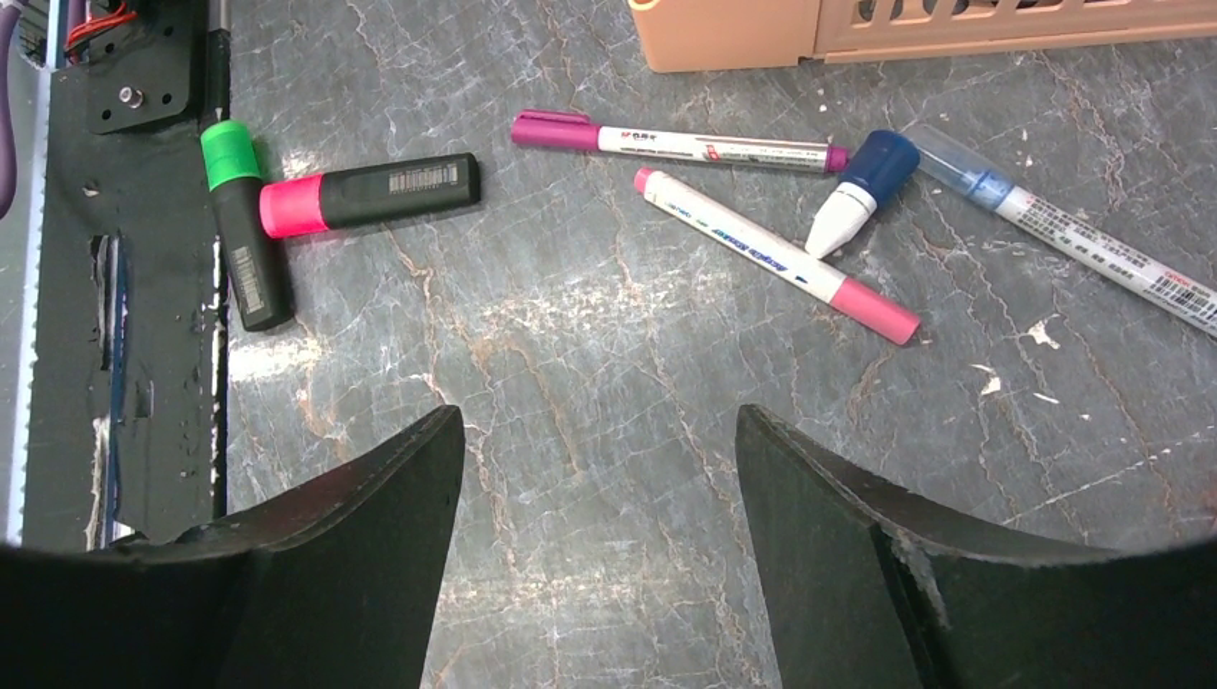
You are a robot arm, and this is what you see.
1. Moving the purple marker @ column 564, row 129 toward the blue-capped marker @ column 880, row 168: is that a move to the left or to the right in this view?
Right.
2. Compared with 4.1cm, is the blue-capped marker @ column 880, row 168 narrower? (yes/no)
Yes.
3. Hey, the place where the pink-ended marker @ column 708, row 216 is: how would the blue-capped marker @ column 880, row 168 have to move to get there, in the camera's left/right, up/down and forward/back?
Left 5.9cm, down 1.3cm, forward 2.2cm.
